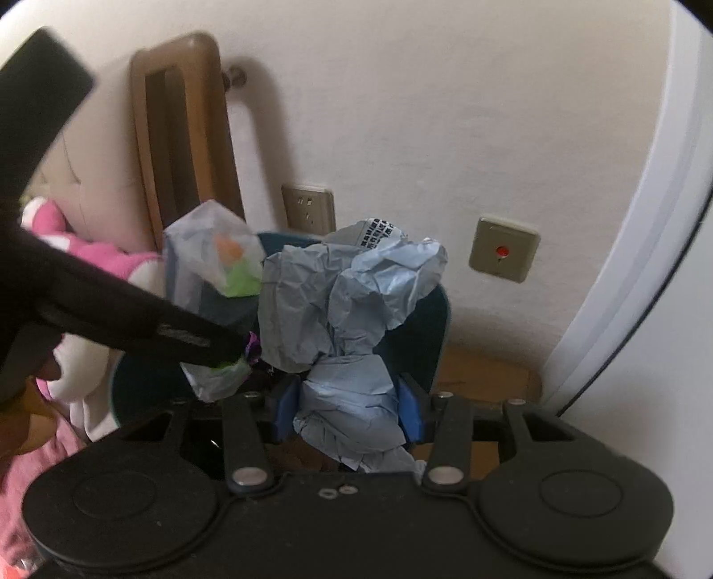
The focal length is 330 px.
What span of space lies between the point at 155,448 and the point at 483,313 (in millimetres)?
516

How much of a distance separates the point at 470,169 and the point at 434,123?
0.071 metres

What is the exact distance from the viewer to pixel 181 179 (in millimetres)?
477

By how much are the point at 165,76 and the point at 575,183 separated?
22.16 inches

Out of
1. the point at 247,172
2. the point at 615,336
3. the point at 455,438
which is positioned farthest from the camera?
the point at 247,172

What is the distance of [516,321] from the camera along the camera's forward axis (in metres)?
0.485

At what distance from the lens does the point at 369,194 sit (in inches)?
17.04

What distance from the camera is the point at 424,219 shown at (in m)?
0.427

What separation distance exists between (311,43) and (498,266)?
38.3cm

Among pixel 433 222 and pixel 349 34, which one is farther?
pixel 433 222

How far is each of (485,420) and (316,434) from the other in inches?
2.71

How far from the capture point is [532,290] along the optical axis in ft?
1.416

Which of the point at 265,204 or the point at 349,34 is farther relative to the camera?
the point at 265,204

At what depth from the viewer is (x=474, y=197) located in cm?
37.2

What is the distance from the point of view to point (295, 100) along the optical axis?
361mm

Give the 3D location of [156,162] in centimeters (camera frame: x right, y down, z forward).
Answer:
(-29.3, -21.6, 41.5)

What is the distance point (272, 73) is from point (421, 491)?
448 millimetres

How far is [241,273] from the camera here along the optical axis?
0.591 feet

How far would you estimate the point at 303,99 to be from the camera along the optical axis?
356 mm

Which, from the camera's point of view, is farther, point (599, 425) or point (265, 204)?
point (265, 204)

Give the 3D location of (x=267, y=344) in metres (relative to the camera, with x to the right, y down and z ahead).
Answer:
(-0.032, 0.018, 0.133)

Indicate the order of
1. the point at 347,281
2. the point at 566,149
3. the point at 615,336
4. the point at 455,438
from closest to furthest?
the point at 455,438
the point at 347,281
the point at 566,149
the point at 615,336

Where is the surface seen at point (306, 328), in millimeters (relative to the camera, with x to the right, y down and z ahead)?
(-15, 10, 128)
